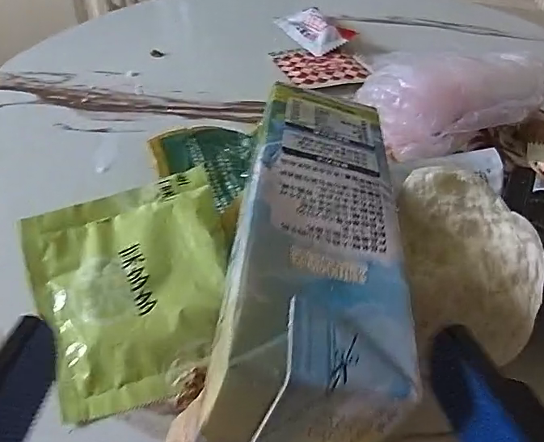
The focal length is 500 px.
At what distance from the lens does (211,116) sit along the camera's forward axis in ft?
0.92

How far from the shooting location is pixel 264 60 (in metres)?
0.33

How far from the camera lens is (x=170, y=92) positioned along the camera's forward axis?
11.78 inches

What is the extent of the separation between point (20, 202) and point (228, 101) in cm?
13.3

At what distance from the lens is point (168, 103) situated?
0.29 m

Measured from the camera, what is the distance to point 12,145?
26.6 cm

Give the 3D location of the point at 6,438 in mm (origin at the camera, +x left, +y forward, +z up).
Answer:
(46, 74, -39)

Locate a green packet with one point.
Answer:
[117,277]

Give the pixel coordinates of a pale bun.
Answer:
(474, 261)

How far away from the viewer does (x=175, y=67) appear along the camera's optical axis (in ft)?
1.06

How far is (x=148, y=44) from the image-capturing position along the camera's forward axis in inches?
13.86

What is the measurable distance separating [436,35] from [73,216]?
294 mm

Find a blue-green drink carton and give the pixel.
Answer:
(320, 237)

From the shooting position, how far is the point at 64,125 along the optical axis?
27.7 centimetres

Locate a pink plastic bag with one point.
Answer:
(449,99)

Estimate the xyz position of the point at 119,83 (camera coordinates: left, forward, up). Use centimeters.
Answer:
(10.0, 31.0, 8.9)
